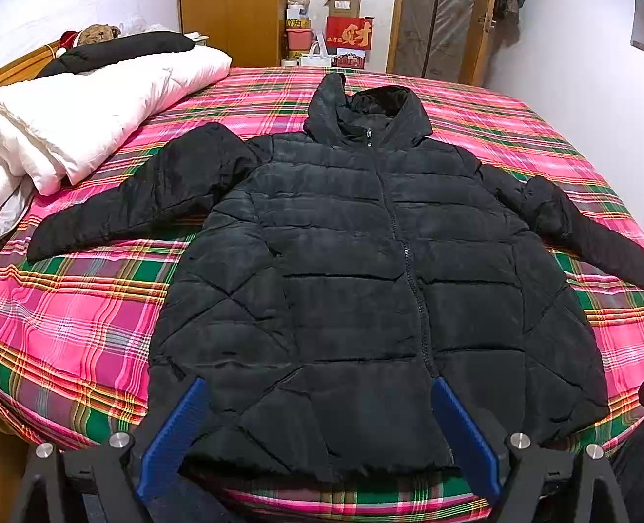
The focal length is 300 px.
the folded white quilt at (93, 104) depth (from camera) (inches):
19.4
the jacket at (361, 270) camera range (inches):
11.7
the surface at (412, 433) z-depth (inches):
7.8
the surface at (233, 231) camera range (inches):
12.8
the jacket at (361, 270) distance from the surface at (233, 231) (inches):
5.8
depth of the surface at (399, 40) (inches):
92.4
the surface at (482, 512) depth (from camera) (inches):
6.8
